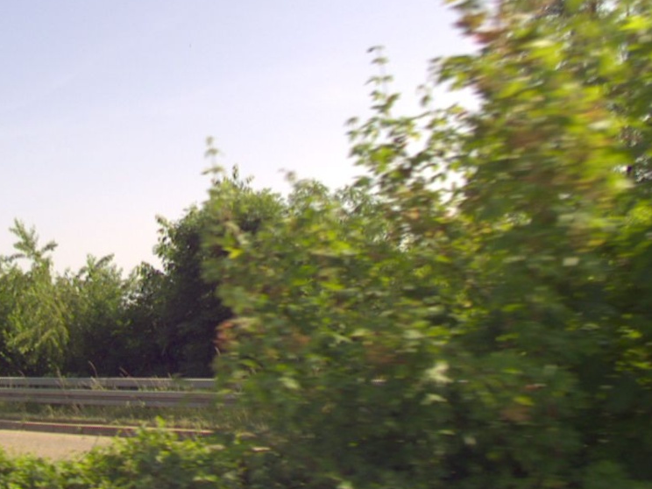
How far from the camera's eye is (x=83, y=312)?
915 inches

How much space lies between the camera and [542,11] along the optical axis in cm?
210

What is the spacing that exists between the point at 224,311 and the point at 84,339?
5191 mm

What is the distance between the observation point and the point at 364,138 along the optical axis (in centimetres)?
342

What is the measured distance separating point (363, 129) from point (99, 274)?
74.7 ft

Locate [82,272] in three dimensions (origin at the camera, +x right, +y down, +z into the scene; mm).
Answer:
(-7267, 740, 25648)

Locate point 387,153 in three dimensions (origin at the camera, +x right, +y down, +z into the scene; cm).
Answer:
(23, -34, 367)

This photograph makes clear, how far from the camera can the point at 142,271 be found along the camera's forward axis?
22.3 metres

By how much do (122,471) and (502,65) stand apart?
35.7ft

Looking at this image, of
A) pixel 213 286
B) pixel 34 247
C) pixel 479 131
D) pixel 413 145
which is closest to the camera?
pixel 479 131

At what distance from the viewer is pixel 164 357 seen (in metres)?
22.4

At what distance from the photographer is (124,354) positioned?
22.0 metres

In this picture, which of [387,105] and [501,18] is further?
[387,105]

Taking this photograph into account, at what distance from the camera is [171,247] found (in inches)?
917

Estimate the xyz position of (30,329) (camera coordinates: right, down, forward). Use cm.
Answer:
(-809, 222, 2306)

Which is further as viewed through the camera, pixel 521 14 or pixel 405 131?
pixel 405 131

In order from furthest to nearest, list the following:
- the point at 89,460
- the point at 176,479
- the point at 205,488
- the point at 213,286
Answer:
the point at 213,286 > the point at 89,460 > the point at 176,479 > the point at 205,488

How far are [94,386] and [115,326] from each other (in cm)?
491

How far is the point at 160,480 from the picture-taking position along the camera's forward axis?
11.4 metres

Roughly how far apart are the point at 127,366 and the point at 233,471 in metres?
10.6

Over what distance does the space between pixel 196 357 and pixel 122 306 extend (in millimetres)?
3722

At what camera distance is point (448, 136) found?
362 centimetres

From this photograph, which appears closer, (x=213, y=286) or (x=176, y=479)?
(x=176, y=479)
